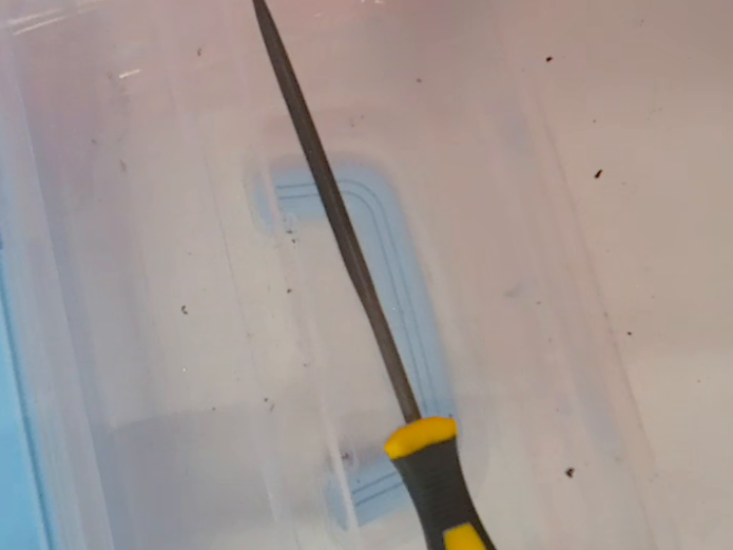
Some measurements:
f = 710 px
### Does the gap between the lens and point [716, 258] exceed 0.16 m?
Yes

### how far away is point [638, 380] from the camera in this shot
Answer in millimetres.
290 mm

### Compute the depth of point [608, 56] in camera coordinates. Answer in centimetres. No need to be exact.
31 cm

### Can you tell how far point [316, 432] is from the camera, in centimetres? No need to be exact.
28 cm

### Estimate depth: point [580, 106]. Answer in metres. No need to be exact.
0.30 m

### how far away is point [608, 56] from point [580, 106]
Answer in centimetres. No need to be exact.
2 cm

